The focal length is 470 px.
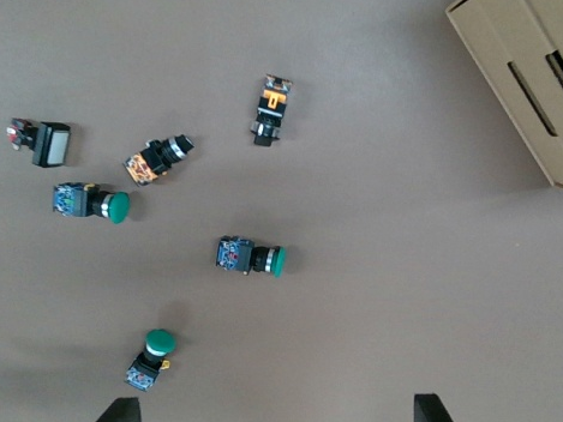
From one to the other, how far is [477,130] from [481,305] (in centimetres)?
22.2

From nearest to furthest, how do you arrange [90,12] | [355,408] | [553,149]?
[553,149] < [90,12] < [355,408]

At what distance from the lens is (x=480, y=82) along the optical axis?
1.704 ft

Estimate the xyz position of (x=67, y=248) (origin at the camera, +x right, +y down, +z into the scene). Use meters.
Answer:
(-0.267, 0.048, 0.595)

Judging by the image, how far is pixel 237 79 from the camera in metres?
0.537

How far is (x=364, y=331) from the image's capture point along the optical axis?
23.37 inches

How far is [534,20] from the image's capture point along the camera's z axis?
35.1 centimetres

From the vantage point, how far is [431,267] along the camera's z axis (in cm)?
57.0

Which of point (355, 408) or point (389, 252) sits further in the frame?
point (355, 408)

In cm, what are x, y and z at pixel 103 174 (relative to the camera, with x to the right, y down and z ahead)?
(-21.2, -4.3, 57.1)

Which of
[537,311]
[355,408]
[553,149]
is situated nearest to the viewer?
[553,149]

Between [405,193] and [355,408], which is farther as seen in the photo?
[355,408]

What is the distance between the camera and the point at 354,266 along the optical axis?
1.889ft

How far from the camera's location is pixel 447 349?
1.940 ft

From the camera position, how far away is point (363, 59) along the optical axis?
523mm

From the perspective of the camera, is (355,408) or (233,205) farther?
(355,408)

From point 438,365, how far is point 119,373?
430mm

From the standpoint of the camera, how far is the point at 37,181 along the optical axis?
57.8cm

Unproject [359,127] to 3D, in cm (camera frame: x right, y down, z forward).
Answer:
(9.1, -9.6, 53.9)

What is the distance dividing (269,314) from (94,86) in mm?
343

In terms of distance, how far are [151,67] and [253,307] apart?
0.312 meters

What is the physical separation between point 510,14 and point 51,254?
1.870 ft

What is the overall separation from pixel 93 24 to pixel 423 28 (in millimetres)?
365
